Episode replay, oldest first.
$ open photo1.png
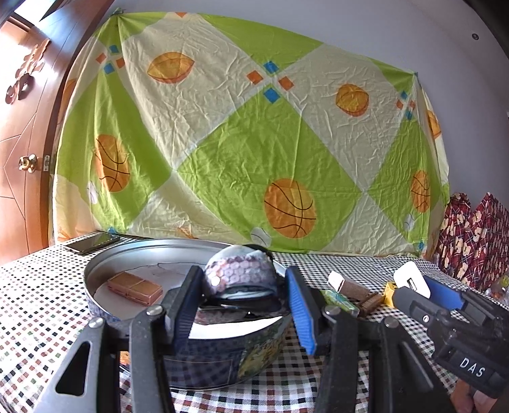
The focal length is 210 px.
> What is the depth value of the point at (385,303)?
From where the picture was taken, the point at (385,303) is about 30 cm away.
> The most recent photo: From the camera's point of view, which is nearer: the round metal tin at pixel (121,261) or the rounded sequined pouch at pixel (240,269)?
Depth-wise, of the round metal tin at pixel (121,261) and the rounded sequined pouch at pixel (240,269), the nearer is the rounded sequined pouch.
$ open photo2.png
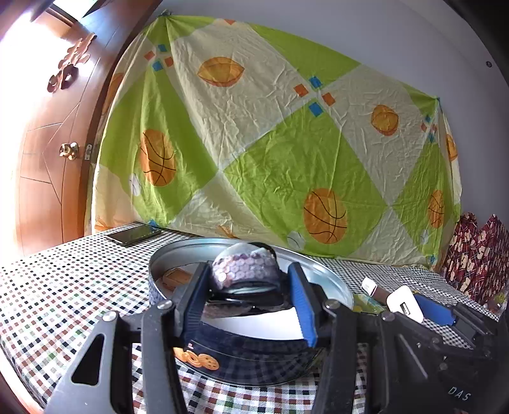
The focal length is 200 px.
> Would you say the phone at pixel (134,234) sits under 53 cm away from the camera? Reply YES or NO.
YES
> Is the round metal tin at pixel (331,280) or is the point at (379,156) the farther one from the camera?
Of the round metal tin at pixel (331,280) and the point at (379,156), the camera is farther from the point at (379,156).
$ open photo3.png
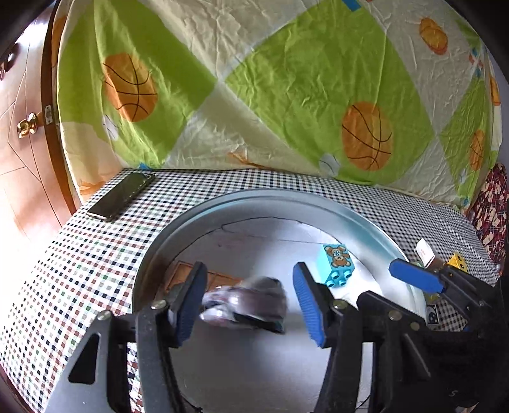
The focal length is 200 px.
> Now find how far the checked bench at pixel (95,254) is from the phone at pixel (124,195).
The estimated distance from the checked bench at pixel (95,254) to the phone at pixel (124,195) is 14 cm.
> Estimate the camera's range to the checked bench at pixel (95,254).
Seen from the camera, the checked bench at pixel (95,254) lies at a depth of 20 cm.
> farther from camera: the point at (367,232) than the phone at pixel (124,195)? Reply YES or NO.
NO
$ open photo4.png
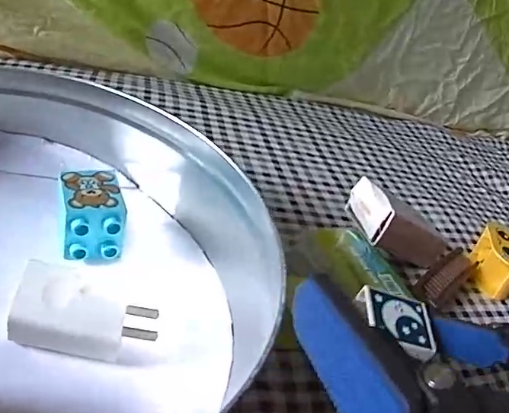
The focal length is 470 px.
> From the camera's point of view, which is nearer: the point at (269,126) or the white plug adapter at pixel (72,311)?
In the depth comparison of the point at (269,126) and the white plug adapter at pixel (72,311), the closer one is the white plug adapter at pixel (72,311).
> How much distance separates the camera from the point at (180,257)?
In camera coordinates, the point at (180,257) has a depth of 25 cm.
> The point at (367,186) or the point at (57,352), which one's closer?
Weighing the point at (57,352) against the point at (367,186) for camera distance, the nearer is the point at (57,352).
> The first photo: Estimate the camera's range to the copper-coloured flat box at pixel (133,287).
Seen from the camera, the copper-coloured flat box at pixel (133,287) lies at a depth of 23 cm.
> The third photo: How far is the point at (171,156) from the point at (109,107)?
The real-world distance between the point at (171,156) and the point at (109,107) is approximately 19 cm.
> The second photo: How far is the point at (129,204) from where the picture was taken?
The point at (129,204) has a depth from the camera of 53 cm.
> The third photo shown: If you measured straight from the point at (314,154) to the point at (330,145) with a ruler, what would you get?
The distance separating the point at (314,154) and the point at (330,145) is roughly 4 cm.
